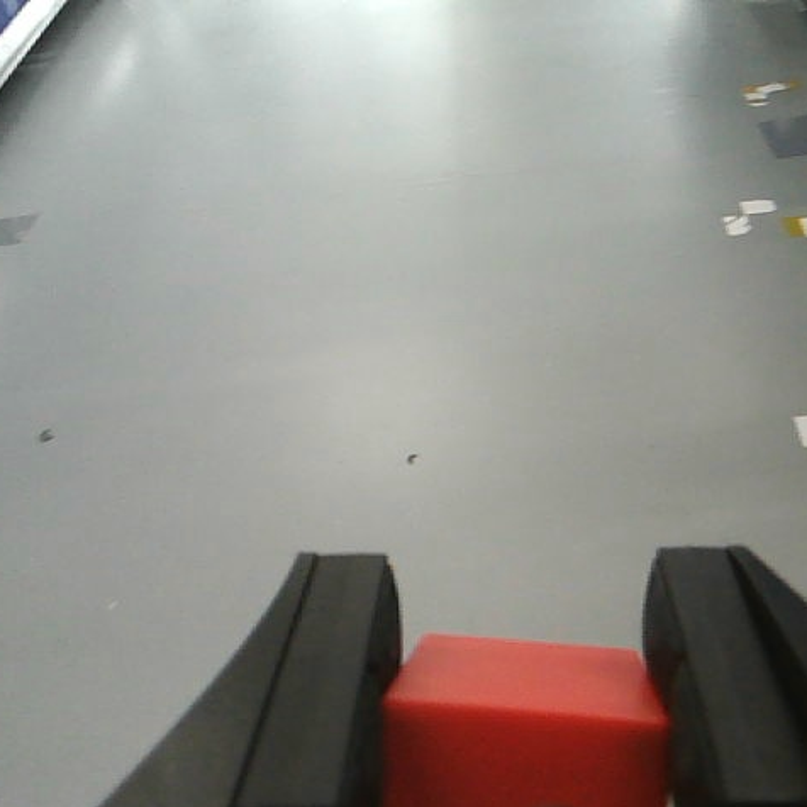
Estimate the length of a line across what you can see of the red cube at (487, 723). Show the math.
Actual size ≈ 3.6 cm
Edge pixels: (385, 723), (667, 723)
Apparent size = 667 - 385 = 282 px
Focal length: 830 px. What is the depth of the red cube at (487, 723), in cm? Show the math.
Distance = focal length * actual size / apparent size = 830 * 3.6 / 282 = 10.6 cm
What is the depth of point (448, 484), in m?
1.404
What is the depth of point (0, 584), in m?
1.369
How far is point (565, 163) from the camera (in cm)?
204.5
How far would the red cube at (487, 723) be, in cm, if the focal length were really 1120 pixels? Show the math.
Distance = focal length * actual size / apparent size = 1120 * 3.6 / 282 = 14.3 cm
